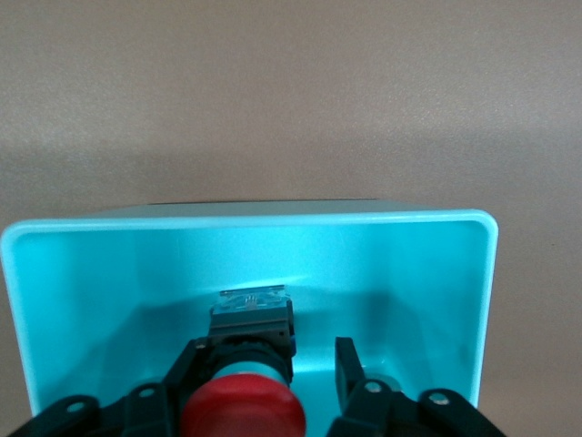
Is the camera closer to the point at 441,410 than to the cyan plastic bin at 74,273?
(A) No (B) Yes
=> B
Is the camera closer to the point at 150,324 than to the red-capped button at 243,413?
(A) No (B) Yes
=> A
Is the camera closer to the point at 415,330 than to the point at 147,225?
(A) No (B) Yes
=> A
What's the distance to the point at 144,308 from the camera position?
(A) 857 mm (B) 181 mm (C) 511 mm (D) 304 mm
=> B
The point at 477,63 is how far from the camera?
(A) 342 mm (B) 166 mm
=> B
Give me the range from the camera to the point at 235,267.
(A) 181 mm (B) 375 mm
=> A
